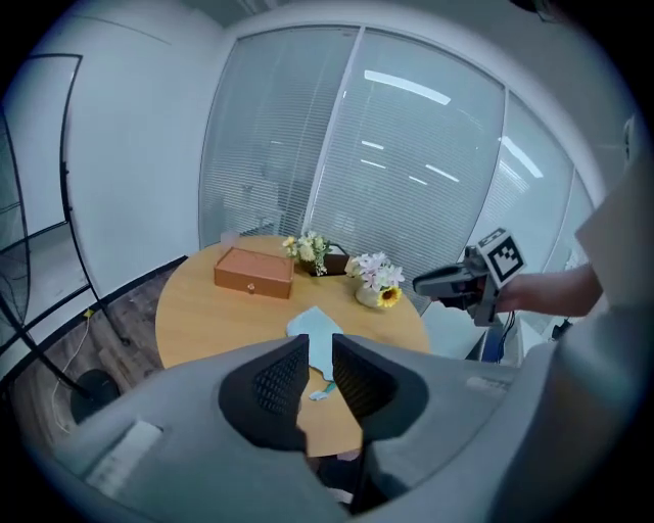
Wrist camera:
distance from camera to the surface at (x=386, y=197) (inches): 35.2
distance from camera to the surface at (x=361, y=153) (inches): 32.3
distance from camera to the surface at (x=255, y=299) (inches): 18.0
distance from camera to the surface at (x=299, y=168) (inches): 36.7
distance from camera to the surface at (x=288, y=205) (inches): 41.4
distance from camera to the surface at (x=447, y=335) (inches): 41.3
